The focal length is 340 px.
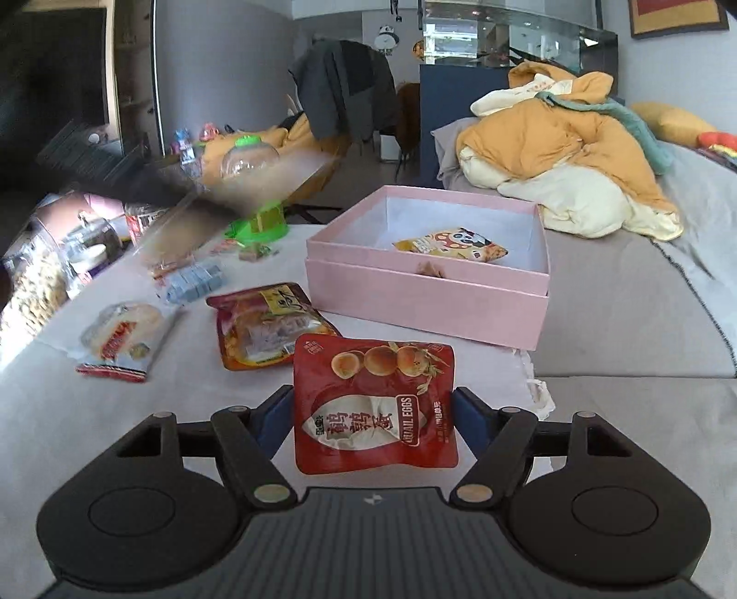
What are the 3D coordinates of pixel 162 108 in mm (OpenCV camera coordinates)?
(-1697, -1642, 2021)

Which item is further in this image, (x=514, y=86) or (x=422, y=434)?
(x=514, y=86)

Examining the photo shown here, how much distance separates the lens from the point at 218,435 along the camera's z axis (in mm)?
76

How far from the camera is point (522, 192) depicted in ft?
2.524

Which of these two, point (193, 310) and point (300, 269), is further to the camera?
point (300, 269)

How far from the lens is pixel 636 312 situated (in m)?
0.421

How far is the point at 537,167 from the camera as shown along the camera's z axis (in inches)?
29.44

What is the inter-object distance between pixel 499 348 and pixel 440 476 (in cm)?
12.4

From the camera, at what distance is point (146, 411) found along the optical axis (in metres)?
0.206

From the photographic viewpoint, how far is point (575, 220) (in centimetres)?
60.6

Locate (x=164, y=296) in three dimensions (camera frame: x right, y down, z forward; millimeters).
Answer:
(-236, -17, 337)

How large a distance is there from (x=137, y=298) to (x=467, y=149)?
0.941 meters

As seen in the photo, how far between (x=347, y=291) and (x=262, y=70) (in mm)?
4437

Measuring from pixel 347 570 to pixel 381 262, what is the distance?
0.234m

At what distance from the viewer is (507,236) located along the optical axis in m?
0.386

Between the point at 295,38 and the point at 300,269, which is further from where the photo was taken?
the point at 295,38

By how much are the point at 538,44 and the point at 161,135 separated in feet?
8.430

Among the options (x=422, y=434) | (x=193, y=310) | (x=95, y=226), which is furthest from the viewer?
(x=95, y=226)

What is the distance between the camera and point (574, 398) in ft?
1.052

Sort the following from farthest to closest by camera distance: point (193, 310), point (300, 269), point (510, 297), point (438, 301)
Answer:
point (300, 269) → point (193, 310) → point (438, 301) → point (510, 297)

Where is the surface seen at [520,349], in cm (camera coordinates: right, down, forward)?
(11.8, 3.0, 25.5)

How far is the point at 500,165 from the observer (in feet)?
2.813

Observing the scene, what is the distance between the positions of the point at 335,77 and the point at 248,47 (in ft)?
10.098
